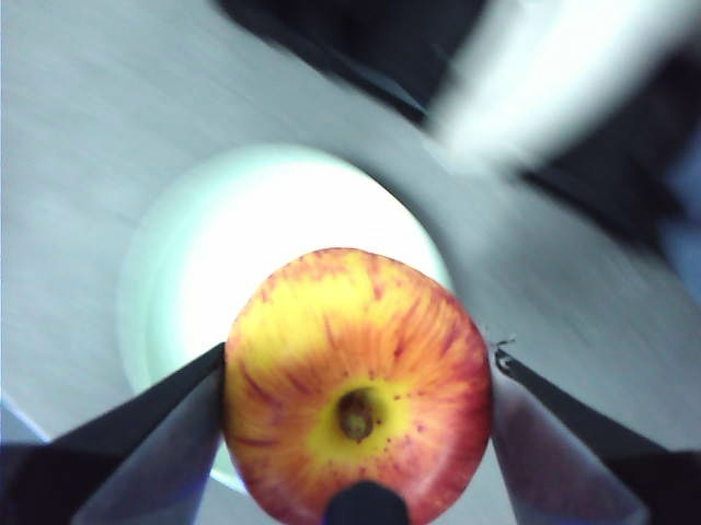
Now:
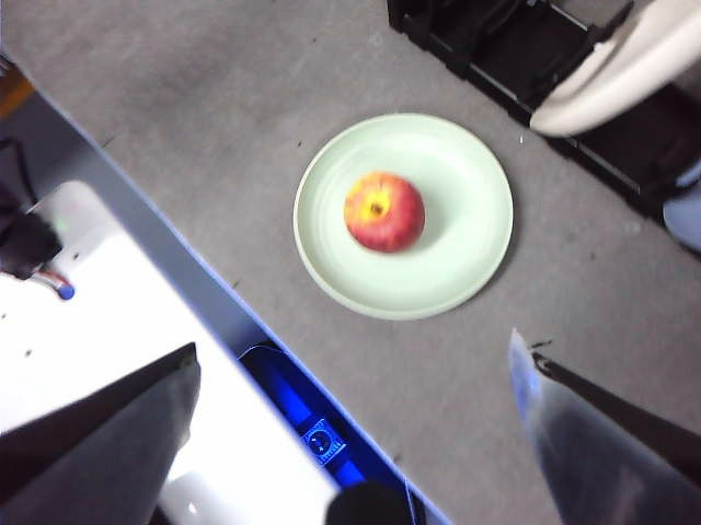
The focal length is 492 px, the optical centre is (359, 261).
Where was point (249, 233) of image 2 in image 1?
[85, 369]
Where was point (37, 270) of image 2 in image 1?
out of view
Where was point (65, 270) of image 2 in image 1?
out of view
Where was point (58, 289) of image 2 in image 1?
out of view
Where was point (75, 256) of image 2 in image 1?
out of view
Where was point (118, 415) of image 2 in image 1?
on the gripper
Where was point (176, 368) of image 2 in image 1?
on the gripper
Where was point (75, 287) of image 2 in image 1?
out of view
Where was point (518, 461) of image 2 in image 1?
out of view
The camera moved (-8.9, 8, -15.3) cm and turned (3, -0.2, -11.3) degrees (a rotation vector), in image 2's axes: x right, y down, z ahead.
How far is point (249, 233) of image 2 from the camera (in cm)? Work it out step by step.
Same point in image 1: (85, 369)
Lens distortion: small
Corrected for the turn = (85, 369) rotated by (-3, 0.2, 11.3) degrees = (66, 339)
Parallax in x = 66 − 249 = -183 px
Pixels from centre = 66 − 359 = -293 px
Depth = (focal length × move right − pixels from centre × move ahead) ÷ parallax = (492 × (-8.9) − (-293) × (-15.3)) ÷ (-183) = (-4378.8 − 4482.9) ÷ (-183) = -8861.7 ÷ (-183) = 48.4 cm
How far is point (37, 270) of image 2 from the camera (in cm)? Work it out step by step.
Same point in image 1: out of view, so can't triangulate
Depth by eye ≈ 49.8 cm
